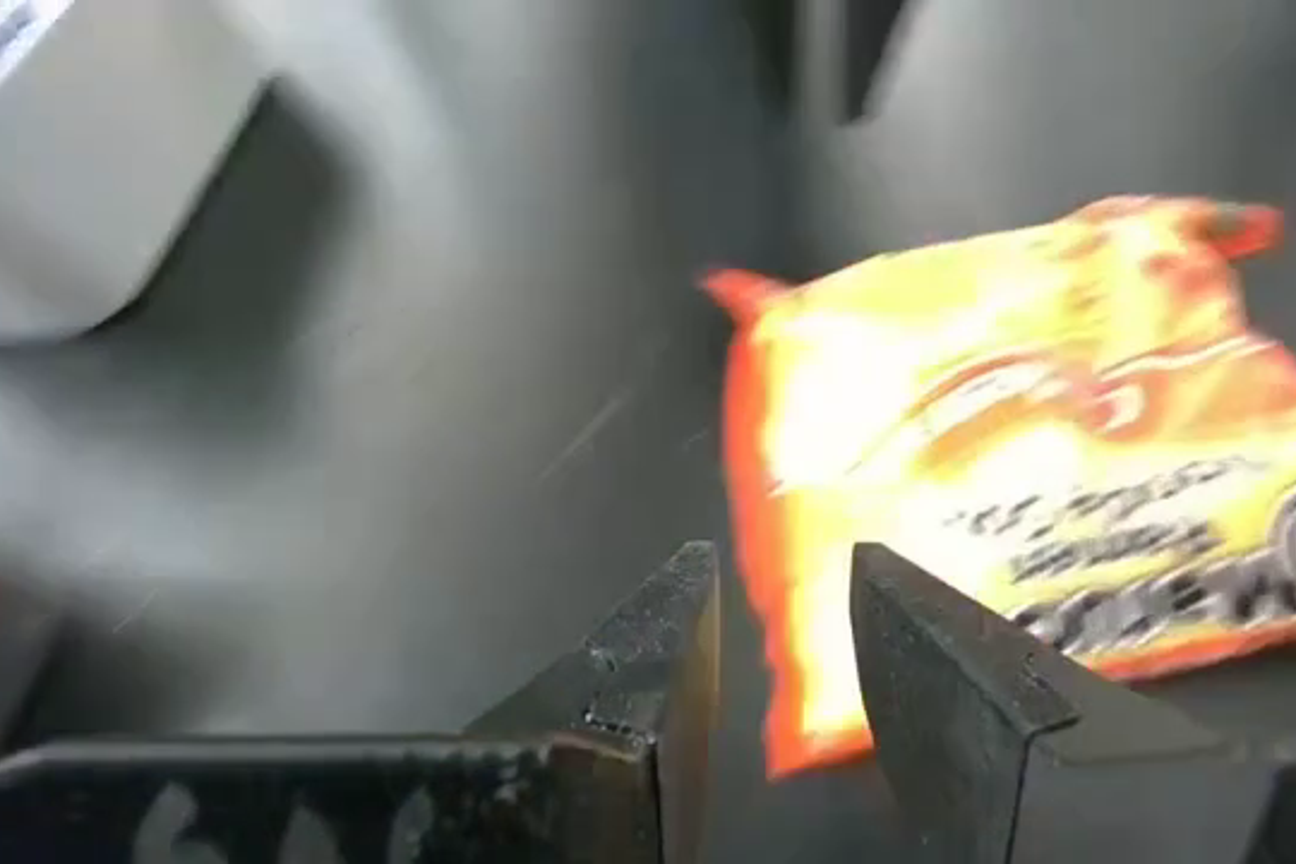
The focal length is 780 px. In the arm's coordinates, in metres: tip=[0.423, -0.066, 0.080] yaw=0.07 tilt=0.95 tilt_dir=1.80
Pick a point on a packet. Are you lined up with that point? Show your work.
Packet: at (1021, 409)
Spot straight below the gripper: (826, 684)
Offset right in the picture: about 0.046 m
Offset up in the picture: about 0.049 m
Picture right, in the arm's axes = (cos(yaw), sin(yaw)) = (cos(0.07), sin(0.07)) = (0.998, 0.070)
Picture up, in the arm's axes = (-sin(yaw), cos(yaw)) = (-0.070, 0.998)
Move = offset right * picture right + offset up * picture up = 0.046 * (0.998, 0.070) + 0.049 * (-0.070, 0.998) = (0.042, 0.052) m
Target = tip + move = (0.423, -0.066) + (0.042, 0.052) = (0.465, -0.014) m
Length of the move = sqrt(0.042^2 + 0.052^2) = 0.067 m
Lined up (within 0.02 m)? 0.067 >= 0.02, so no
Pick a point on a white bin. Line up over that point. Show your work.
White bin: at (92, 128)
Spot straight below the gripper: (826, 684)
Offset right in the picture: about -0.261 m
Offset up in the picture: about 0.220 m
Picture right, in the arm's axes = (cos(yaw), sin(yaw)) = (cos(0.07), sin(0.07)) = (0.998, 0.070)
Picture up, in the arm's axes = (-sin(yaw), cos(yaw)) = (-0.070, 0.998)
Move = offset right * picture right + offset up * picture up = -0.261 * (0.998, 0.070) + 0.220 * (-0.070, 0.998) = (-0.276, 0.201) m
Target = tip + move = (0.423, -0.066) + (-0.276, 0.201) = (0.147, 0.135) m
Length of the move = sqrt((-0.276)^2 + 0.201^2) = 0.341 m
Lined up already (within 0.02 m)? 0.341 >= 0.02, so no
